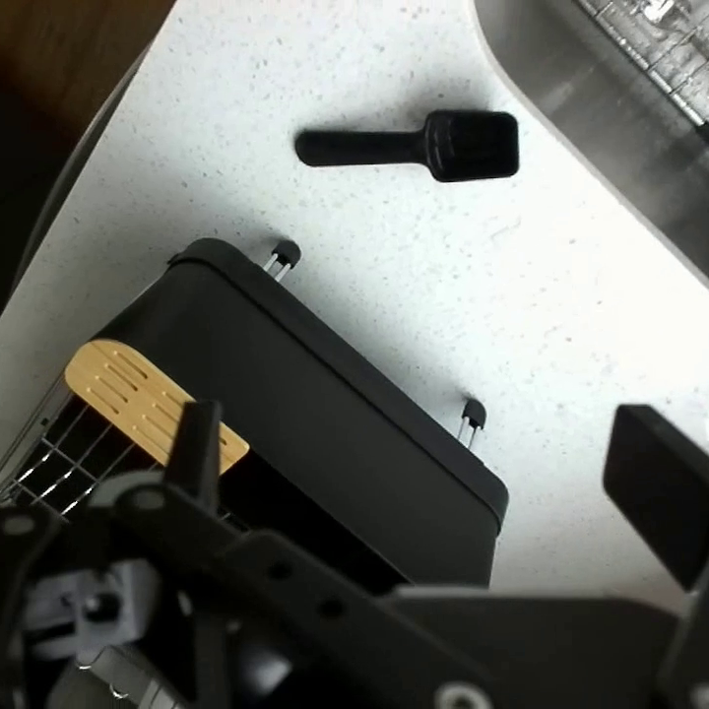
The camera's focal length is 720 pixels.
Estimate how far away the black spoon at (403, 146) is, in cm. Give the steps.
True size ≈ 15.0 cm
Edges: (293, 146), (518, 146)
Apparent size = 518 − 293 = 225 px
Distance = focal length × true size ÷ apparent size = 720 × 15.0 ÷ 225 = 48.0 cm
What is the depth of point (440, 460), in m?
0.498
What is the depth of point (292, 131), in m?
0.494
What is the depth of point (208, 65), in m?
0.490
